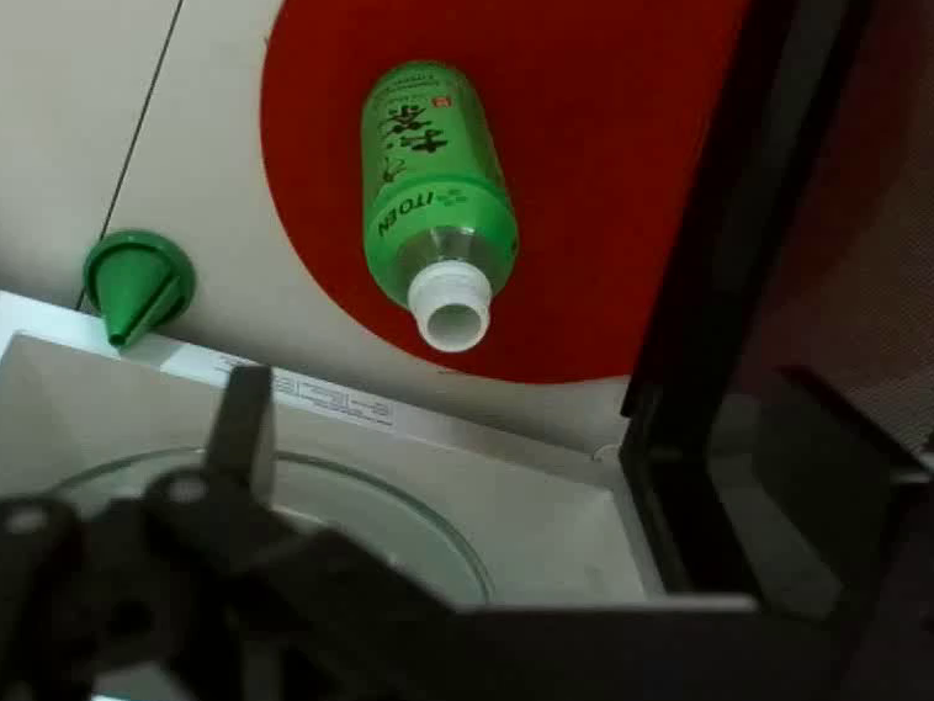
Prompt: Looking from the camera, where would a wedge on the green vessel stop it from drifting sideways into the green cone, right or left?
Response: Left

Prompt: Which of the green vessel or the green cone could a straight wire from the camera reach using the shorter length?
Response: The green vessel

Prompt: Suppose a toss meant for the green cone hit the green vessel instead. Did it go wide to the left or right of the target, as seen by the camera?
Response: Right

